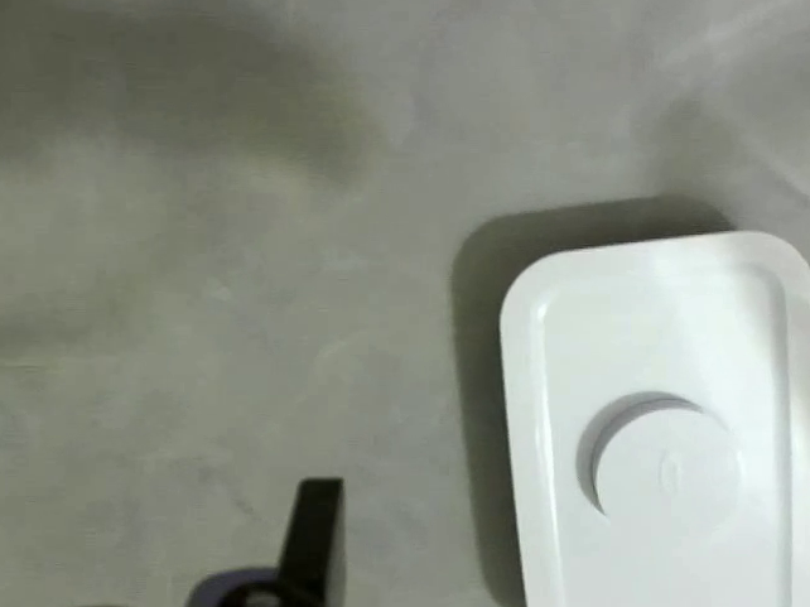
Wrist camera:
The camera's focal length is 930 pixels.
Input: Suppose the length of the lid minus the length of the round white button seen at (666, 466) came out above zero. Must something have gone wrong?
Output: no
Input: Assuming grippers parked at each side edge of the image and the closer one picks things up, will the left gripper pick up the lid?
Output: no
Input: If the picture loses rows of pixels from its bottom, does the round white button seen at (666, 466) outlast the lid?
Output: no
